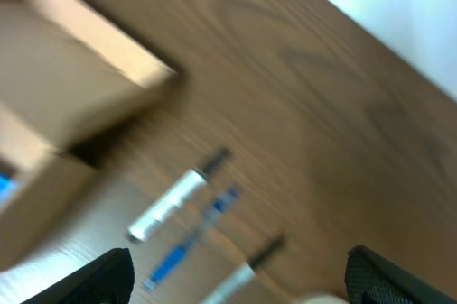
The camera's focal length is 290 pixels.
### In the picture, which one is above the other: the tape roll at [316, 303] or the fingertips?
The fingertips

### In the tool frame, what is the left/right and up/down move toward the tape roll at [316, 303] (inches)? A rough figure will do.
3 inches right, then 8 inches down

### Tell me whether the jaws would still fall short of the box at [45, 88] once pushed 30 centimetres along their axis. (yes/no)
No

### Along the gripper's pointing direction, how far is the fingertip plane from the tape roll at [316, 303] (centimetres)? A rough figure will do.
Approximately 16 centimetres

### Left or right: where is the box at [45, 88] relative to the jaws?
Left

